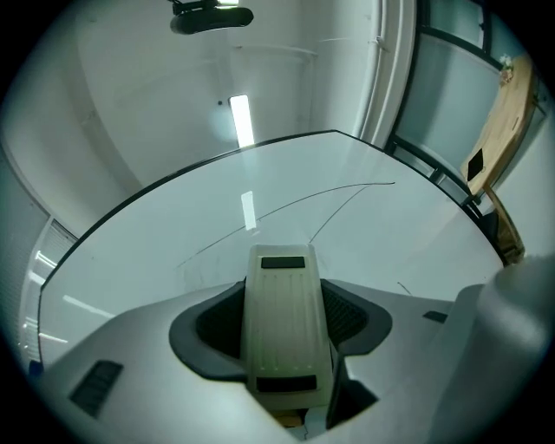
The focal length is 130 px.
Camera-to-point (343, 204) range? Answer: 18.1 cm.
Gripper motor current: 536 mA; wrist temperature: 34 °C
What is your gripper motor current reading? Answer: 536 mA
How far away does point (297, 329) sit from the point where this was shot? Answer: 6.6 cm.
Is the eraser at pixel (285, 322) nearer the camera than point (297, 186) is? (yes/no) Answer: Yes.
please estimate depth for point (238, 120) Answer: 112.4 cm.
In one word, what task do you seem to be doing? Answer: Erasing
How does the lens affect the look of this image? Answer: The wide-angle lens bends straight edges and leaves the corners black.
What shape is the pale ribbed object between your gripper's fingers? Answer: A long rectangular block
